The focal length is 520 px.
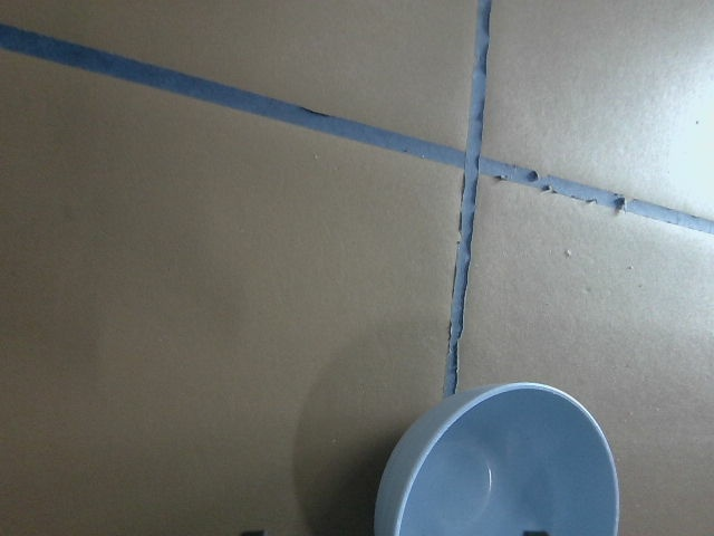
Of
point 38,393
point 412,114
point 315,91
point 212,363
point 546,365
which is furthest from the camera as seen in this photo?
point 546,365

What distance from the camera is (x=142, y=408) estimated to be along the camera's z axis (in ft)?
0.732

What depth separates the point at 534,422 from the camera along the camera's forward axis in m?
0.265

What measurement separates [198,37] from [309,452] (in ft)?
0.664

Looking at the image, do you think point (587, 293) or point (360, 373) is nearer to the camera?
point (360, 373)

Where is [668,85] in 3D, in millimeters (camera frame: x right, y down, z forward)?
(226, -135, 375)

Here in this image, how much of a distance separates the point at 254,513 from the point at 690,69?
422mm

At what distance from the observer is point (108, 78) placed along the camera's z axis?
221mm

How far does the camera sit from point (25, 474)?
0.672 ft

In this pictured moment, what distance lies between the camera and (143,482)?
0.222 m

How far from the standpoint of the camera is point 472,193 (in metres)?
0.300

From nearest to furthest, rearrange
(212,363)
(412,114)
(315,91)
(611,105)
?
1. (212,363)
2. (315,91)
3. (412,114)
4. (611,105)

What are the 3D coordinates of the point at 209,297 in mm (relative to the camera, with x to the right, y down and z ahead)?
(-68, 12, 236)

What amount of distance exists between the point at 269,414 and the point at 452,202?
15.1cm

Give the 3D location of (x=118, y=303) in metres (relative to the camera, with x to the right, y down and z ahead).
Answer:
(-0.101, 0.014, 0.221)

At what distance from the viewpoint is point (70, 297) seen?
0.699 feet

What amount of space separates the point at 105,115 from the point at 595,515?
12.02 inches

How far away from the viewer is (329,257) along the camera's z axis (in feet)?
0.859

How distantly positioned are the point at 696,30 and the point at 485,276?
10.80 inches

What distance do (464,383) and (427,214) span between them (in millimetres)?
98

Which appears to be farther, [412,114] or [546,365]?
[546,365]

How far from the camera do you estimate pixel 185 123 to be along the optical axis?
0.767ft

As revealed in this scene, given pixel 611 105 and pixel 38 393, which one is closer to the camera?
pixel 38 393
